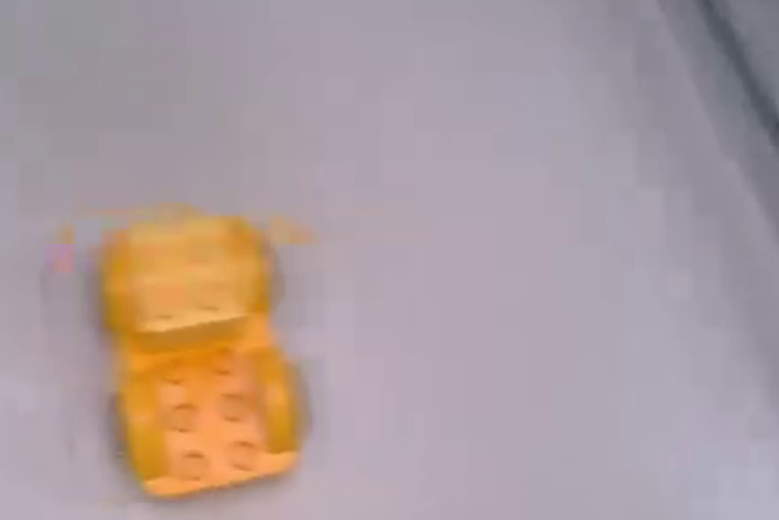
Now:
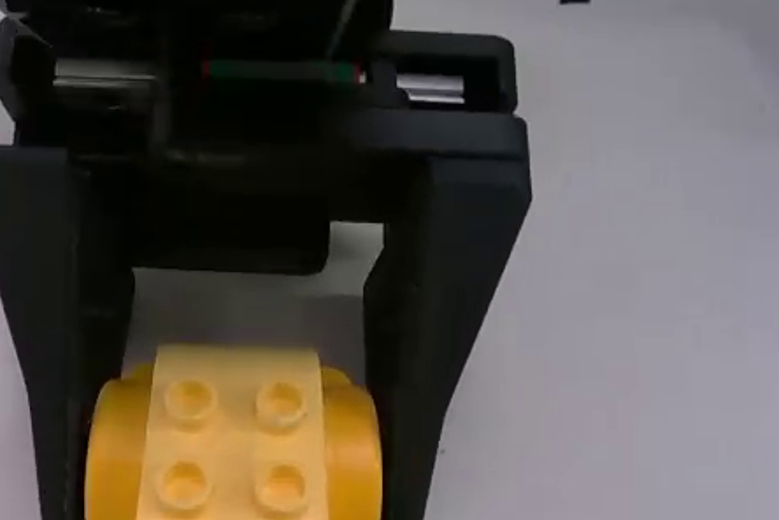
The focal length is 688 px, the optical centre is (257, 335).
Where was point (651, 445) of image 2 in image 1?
[439, 200]
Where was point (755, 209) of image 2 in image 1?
[520, 9]
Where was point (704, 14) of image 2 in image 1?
out of view
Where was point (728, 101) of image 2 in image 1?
out of view
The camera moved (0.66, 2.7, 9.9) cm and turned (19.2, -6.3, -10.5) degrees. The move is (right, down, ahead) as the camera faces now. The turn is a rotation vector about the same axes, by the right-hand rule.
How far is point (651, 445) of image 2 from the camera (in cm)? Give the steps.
Same point in image 1: (439, 200)
Lens distortion: small
Corrected for the turn = (439, 200) rotated by (-19.2, 6.3, 10.5) degrees = (524, 475)
Parallax in x = 524 - 651 = -127 px
Pixels from centre = 524 - 257 = 267 px
Depth = (focal length * move right - pixels from centre * move ahead) / parallax = (688 * 0.66 - 267 * 9.9) / (-127) = (454.08 - 2643.3) / (-127) = -2189.22 / (-127) = 17.2 cm
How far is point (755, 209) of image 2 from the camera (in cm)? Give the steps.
Same point in image 1: (520, 9)
Lens distortion: small
Corrected for the turn = (520, 9) rotated by (-19.2, 6.3, 10.5) degrees = (618, 307)
Parallax in x = 618 - 755 = -137 px
Pixels from centre = 618 - 257 = 361 px
Depth = (focal length * move right - pixels from centre * move ahead) / parallax = (688 * 0.66 - 361 * 9.9) / (-137) = (454.08 - 3573.9) / (-137) = -3119.82 / (-137) = 22.8 cm
